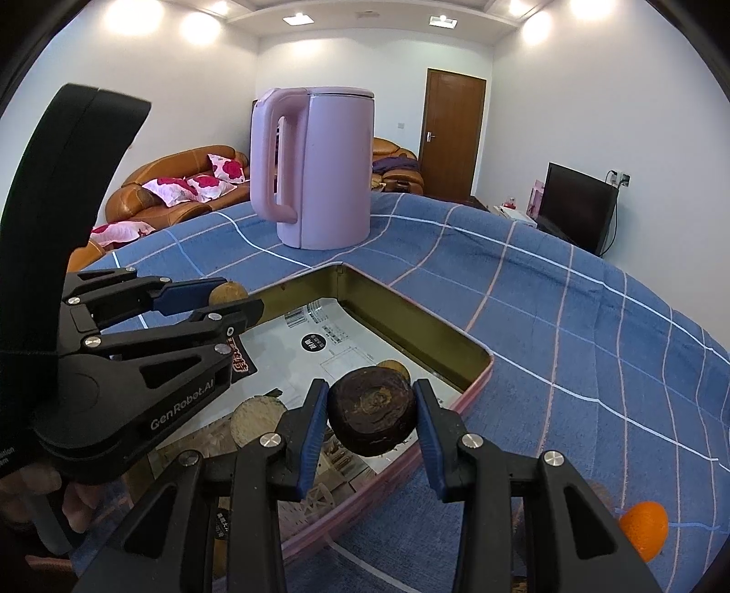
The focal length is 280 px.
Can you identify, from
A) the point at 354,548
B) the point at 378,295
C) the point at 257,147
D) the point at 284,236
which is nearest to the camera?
the point at 354,548

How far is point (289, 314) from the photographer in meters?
0.22

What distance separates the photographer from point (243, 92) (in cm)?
283.3

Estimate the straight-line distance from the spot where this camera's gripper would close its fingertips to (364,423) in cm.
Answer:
3.1

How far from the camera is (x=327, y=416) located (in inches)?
4.28

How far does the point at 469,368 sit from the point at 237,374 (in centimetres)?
15.8

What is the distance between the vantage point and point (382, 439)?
97 millimetres

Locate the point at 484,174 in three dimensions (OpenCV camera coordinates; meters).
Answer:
(1.657, -1.985, 3.378)

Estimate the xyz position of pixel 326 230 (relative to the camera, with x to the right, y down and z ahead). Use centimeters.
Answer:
(-5.3, -10.6, 34.5)

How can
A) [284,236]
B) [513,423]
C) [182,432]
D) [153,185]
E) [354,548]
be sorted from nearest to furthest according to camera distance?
[354,548] → [182,432] → [513,423] → [284,236] → [153,185]

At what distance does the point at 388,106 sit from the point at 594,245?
344.6cm

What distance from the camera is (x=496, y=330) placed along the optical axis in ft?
0.80

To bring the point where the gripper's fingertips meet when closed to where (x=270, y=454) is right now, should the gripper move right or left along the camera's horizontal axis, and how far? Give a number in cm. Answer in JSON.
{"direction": "left", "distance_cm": 2.8}

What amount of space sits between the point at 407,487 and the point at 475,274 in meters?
0.26

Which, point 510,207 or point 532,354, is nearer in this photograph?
point 532,354

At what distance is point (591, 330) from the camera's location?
24.4 centimetres

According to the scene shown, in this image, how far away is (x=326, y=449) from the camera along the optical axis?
0.14 m

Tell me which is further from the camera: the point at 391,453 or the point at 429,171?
the point at 429,171

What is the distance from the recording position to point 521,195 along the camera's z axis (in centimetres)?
230.3

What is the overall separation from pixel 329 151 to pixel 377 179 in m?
2.86

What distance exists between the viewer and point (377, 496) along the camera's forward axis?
0.10m

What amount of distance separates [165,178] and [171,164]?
0.28 meters

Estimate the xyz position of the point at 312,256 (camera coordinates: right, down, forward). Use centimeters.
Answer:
(-6.9, -7.1, 33.9)

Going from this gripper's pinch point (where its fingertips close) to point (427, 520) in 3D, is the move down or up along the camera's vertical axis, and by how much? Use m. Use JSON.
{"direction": "down", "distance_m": 0.070}

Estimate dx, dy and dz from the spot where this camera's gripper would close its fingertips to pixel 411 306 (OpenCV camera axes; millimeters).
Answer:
(29, -41, 62)

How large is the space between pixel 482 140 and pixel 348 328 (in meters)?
4.39

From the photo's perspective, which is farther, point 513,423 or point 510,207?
point 510,207
